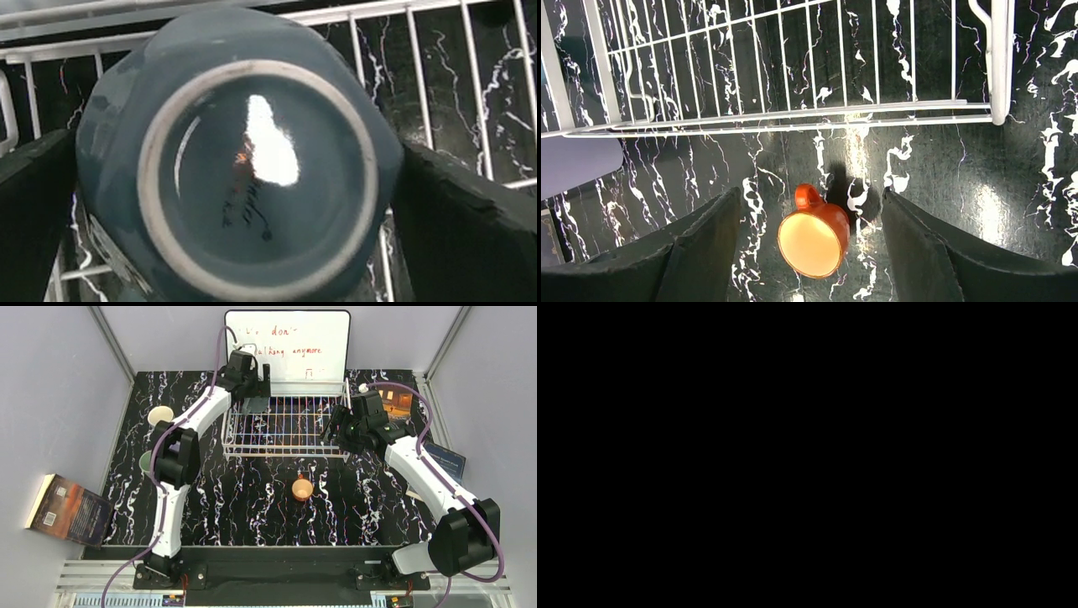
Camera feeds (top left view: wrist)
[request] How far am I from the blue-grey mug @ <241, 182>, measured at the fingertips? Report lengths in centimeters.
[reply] 5 centimetres
